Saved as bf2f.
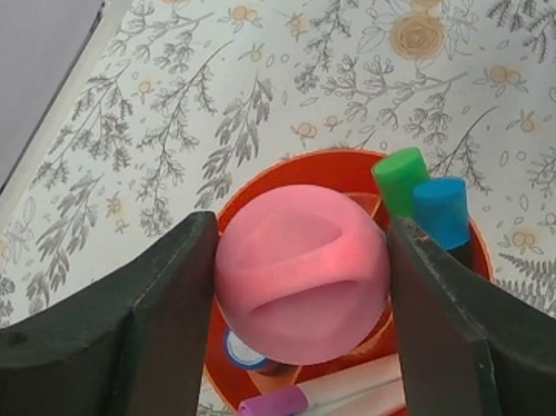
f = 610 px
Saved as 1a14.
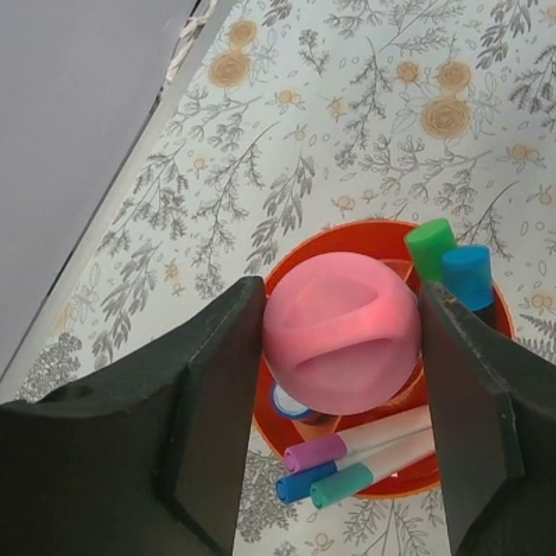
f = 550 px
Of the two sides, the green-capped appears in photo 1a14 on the right.
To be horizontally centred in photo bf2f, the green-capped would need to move left.
